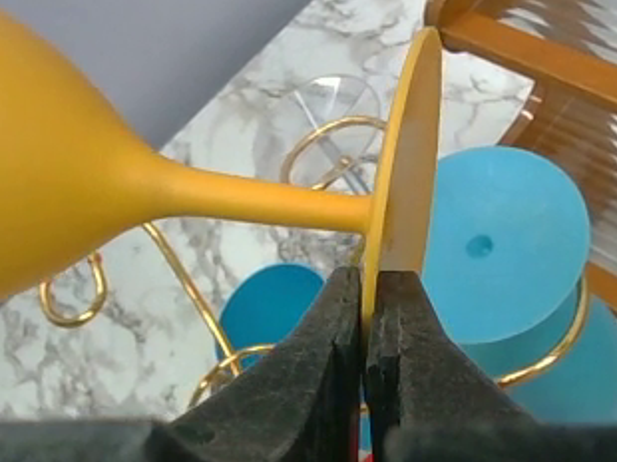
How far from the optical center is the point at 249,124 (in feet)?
2.786

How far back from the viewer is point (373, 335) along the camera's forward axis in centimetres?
10.9

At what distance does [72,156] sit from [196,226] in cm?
65.8

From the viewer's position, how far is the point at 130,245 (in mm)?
838

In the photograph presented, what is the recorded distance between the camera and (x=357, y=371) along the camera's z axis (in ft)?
0.356

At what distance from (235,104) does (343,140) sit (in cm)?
15.7

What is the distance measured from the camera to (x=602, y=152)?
1.804 ft

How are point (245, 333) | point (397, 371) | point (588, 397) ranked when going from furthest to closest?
point (245, 333) > point (588, 397) > point (397, 371)

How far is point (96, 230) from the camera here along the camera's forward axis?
0.162m

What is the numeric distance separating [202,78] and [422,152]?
80.1 cm

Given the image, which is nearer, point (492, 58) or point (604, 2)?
point (492, 58)

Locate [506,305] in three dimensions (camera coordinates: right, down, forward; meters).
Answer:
(0.064, 0.024, 0.247)

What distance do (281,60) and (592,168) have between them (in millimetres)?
429

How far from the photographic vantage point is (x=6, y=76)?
0.510 ft

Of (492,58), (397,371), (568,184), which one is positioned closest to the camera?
(397,371)

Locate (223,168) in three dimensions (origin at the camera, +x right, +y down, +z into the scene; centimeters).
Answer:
(-8.6, -6.6, 83.4)

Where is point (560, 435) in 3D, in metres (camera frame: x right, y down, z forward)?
(0.011, 0.009, 0.034)

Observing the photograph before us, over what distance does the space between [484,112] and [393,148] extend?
60.7cm

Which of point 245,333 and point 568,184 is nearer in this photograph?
point 568,184

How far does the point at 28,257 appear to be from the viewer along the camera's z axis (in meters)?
0.160

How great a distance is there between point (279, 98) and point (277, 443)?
2.605 ft

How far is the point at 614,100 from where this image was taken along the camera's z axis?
0.320 m

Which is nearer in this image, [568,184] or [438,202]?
[568,184]
